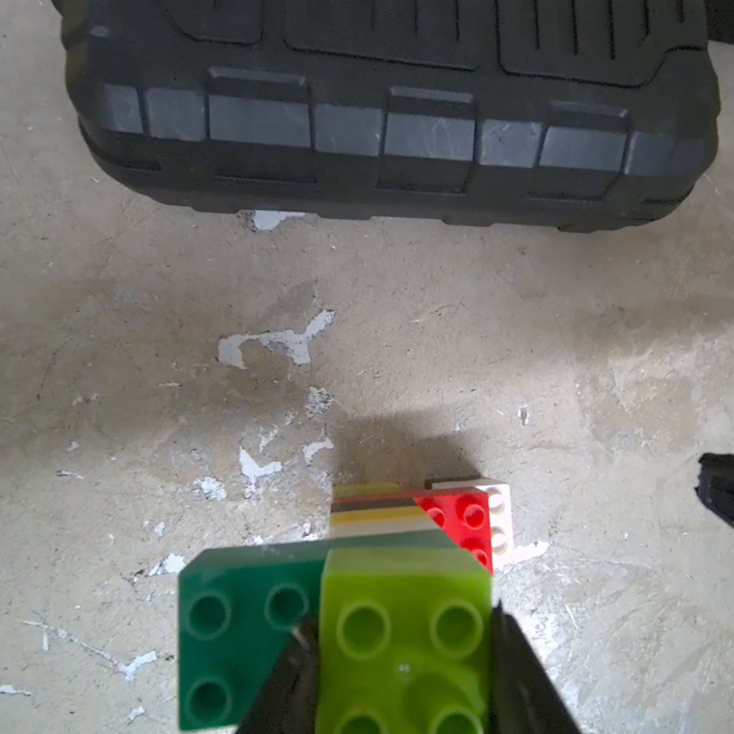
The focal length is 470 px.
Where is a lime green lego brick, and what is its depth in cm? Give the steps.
Location: (403, 703)
Endpoints: (321, 657), (488, 661)
Span in the image = sqrt((488 - 321)^2 + (661 - 657)^2) = 167 px
True span: about 2.9 cm
Depth = focal length * true span / span in the image = 470 * 2.9 / 167 = 8.2 cm
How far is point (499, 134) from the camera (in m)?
0.192
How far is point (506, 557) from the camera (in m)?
0.245
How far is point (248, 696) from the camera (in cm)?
9.9
